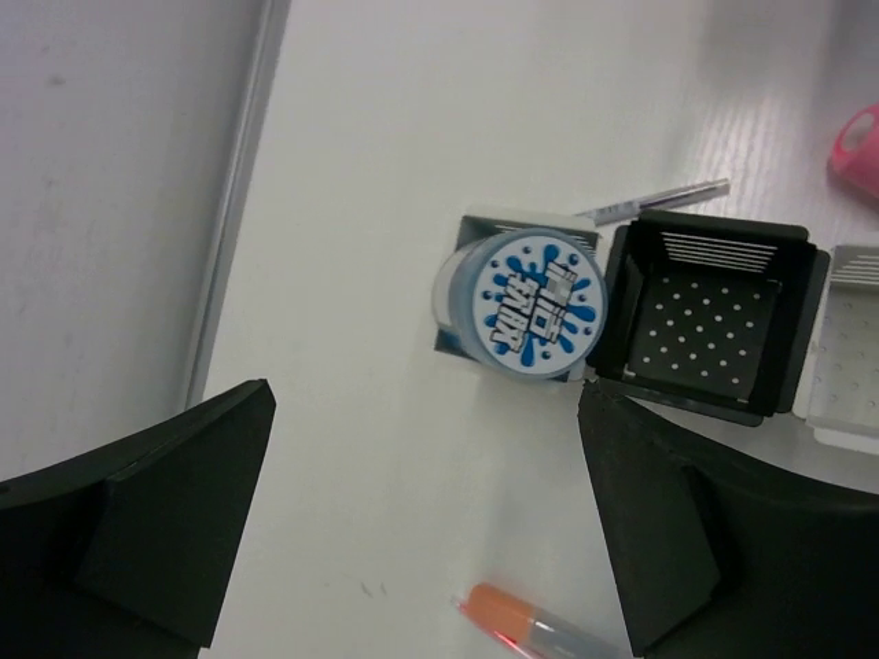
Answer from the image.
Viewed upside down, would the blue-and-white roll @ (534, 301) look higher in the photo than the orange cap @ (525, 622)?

No.

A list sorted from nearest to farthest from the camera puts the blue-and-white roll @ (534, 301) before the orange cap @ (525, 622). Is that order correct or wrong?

Correct.

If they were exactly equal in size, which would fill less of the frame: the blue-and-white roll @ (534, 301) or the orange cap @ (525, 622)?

The orange cap.

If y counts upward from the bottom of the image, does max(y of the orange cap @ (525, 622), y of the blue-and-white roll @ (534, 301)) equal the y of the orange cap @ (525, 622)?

No.

